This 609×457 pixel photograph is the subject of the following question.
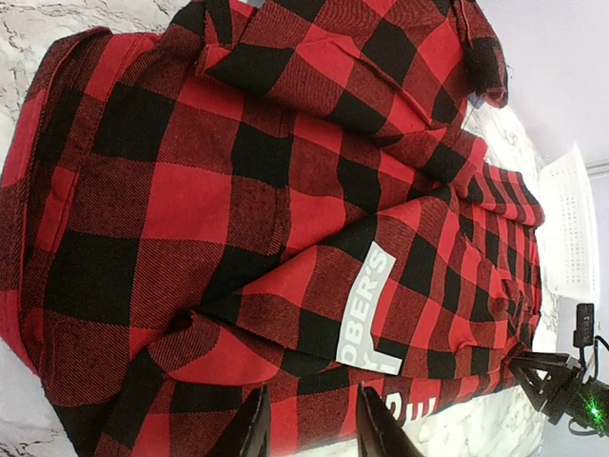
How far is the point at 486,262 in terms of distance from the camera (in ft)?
0.99

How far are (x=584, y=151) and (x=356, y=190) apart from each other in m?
0.80

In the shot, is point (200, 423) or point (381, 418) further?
point (200, 423)

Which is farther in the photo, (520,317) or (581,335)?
(520,317)

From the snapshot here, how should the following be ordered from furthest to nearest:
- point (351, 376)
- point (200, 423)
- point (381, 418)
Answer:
point (351, 376) > point (200, 423) > point (381, 418)

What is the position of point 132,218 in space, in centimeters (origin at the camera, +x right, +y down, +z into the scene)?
(-8.1, -0.7, 13.1)

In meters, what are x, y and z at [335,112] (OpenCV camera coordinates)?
(0.015, -0.074, 0.185)

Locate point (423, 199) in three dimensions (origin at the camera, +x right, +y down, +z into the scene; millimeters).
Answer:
(84, -26, 228)

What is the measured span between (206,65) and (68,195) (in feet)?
0.30

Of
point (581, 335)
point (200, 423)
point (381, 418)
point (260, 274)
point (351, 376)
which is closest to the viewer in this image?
point (381, 418)

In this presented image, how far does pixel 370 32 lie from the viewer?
18.2 cm

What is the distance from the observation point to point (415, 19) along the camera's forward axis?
0.18m

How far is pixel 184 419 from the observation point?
122mm

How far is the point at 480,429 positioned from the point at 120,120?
0.47m

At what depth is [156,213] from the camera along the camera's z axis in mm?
136

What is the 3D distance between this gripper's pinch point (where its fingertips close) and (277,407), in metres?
0.08

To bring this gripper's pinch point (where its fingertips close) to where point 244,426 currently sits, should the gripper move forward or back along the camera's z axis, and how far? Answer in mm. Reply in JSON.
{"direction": "back", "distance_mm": 24}

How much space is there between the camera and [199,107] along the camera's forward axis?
0.522ft

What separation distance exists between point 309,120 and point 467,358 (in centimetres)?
25.9

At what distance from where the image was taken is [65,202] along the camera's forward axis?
0.12 meters

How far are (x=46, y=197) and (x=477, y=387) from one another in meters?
0.39

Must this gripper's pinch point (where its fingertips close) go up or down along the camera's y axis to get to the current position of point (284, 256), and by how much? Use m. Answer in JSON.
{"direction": "up", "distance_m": 0.042}

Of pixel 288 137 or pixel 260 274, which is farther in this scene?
pixel 288 137

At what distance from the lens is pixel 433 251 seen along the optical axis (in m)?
0.23

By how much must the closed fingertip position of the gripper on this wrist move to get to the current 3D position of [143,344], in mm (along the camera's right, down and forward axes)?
(-70, -8, 22)

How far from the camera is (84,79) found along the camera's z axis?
0.373 feet

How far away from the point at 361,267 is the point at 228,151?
0.330 ft
